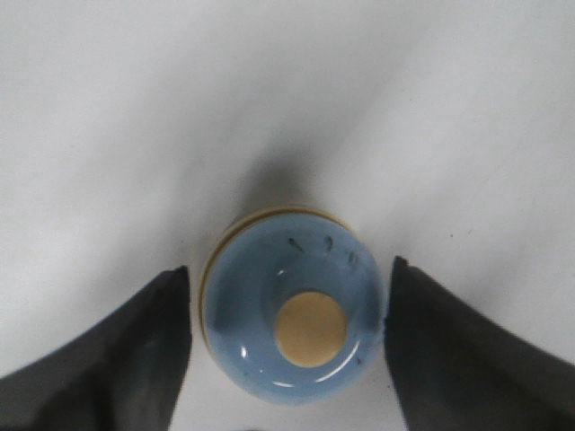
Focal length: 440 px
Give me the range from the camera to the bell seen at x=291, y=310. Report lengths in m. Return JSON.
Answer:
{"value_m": 0.116}
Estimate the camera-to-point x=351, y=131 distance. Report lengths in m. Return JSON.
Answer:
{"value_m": 0.159}
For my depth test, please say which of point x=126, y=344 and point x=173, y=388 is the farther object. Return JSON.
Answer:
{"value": "point x=173, y=388"}
